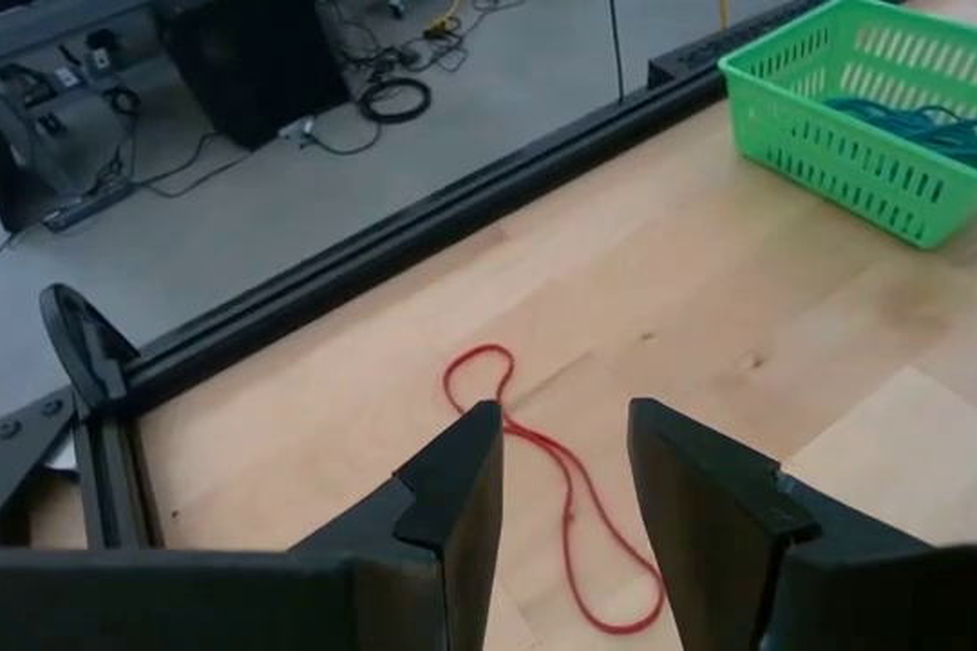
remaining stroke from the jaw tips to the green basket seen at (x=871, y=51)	29.2 centimetres.
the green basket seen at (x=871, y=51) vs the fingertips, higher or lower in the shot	Higher.
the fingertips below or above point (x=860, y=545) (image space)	Above.
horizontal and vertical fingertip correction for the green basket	Right by 20.8 centimetres, up by 9.5 centimetres.
